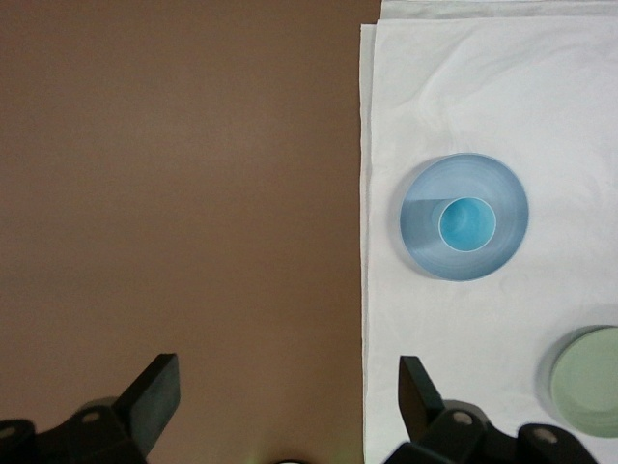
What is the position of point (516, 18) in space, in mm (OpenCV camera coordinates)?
(298, -317, 541)

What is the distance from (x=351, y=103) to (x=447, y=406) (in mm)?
522

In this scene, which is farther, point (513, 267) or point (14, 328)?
point (14, 328)

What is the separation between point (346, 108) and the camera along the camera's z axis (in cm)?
57.2

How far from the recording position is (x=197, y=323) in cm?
64.1

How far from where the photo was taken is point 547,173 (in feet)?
1.895

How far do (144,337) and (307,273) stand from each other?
0.309 m

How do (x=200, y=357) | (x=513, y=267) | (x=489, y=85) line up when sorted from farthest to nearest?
(x=200, y=357)
(x=513, y=267)
(x=489, y=85)

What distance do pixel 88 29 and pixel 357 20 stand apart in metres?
0.407

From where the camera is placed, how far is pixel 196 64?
1.861 ft

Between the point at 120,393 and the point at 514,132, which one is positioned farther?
the point at 120,393

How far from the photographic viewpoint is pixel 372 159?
1.910 feet

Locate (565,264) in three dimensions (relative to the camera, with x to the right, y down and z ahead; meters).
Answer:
(0.411, 0.046, 0.601)

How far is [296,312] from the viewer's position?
63.2 cm

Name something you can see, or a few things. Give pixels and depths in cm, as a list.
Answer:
- plate (425, 243): 59.4 cm
- cup (468, 222): 58.5 cm

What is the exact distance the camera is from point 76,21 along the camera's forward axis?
0.562 meters

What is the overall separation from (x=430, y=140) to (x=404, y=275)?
8.50 inches

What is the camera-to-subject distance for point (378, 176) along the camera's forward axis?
0.586m
